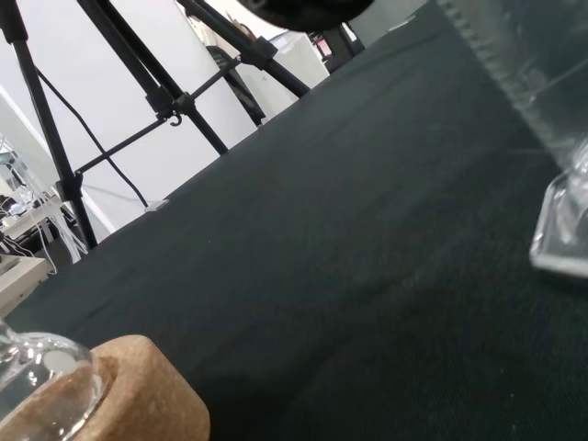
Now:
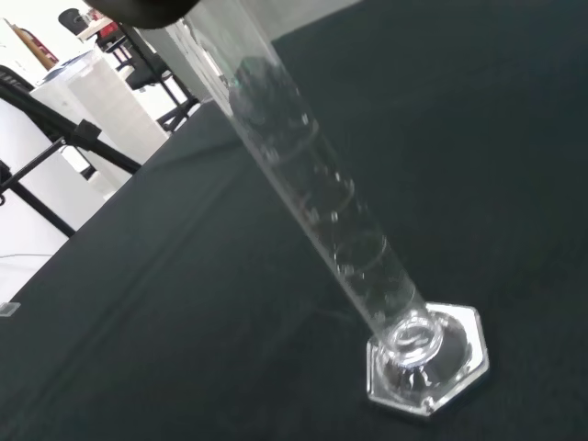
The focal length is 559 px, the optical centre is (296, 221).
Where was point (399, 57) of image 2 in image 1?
out of view
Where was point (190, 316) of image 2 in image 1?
[323, 185]
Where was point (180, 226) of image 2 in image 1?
[335, 119]
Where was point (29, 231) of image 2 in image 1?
hidden
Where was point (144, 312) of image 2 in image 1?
[276, 189]
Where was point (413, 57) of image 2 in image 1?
out of view
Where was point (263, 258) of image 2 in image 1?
[424, 122]
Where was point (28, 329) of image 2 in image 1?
[169, 216]
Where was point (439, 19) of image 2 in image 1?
out of view
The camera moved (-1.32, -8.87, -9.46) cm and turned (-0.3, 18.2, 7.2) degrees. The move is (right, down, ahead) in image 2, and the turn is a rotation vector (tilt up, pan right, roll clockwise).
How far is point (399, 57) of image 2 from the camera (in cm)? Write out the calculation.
Same point in image 1: out of view, so can't triangulate
Estimated depth ≈ 59.1 cm
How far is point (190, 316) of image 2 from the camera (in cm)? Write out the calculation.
Same point in image 1: (323, 185)
Lens distortion: small
Corrected for the turn = (323, 185) rotated by (0.3, -18.2, -7.2) degrees = (137, 189)
Disparity in y = 189 − 316 = -127 px
Pixels from centre = 189 − 221 = -32 px
Depth = (focal length × move down − pixels from centre × move ahead) / disparity = (559 × (-8.87) − (-32) × (-9.46)) / (-127) = (-4958.33 − 302.72) / (-127) = -5261.05 / (-127) = 41.4 cm
